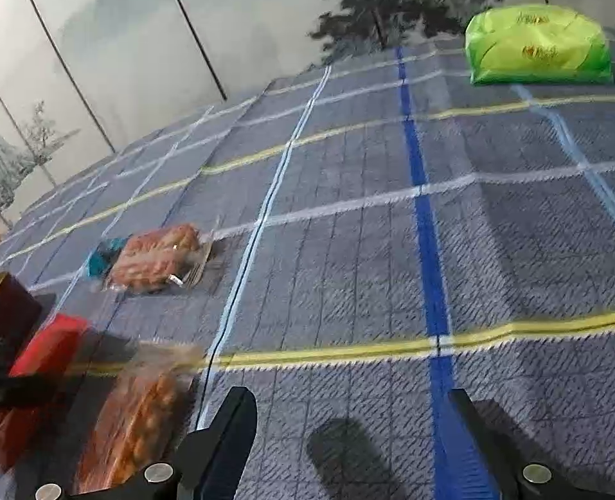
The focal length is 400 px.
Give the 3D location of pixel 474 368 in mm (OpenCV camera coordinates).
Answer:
(61, 43, 130)

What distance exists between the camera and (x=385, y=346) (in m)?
0.153

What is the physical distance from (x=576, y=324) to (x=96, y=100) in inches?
58.89

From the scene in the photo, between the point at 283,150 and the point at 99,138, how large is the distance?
1.275 metres

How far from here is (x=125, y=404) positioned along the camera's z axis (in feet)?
0.525

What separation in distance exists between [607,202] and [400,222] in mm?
116

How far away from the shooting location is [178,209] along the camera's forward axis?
1.119ft

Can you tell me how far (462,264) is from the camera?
0.559ft

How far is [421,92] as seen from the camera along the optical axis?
350mm

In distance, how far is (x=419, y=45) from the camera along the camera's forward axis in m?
0.506

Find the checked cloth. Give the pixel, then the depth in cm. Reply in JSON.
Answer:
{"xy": [536, 243], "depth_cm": 16.2}

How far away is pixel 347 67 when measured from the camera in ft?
1.706

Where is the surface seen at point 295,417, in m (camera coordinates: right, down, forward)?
(-0.006, 0.065, 0.144)

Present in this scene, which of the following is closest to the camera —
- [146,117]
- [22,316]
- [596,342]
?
[596,342]

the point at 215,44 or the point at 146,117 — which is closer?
the point at 215,44

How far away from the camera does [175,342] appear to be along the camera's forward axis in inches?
8.12

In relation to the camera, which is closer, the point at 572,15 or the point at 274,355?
the point at 274,355

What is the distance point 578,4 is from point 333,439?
4.177ft
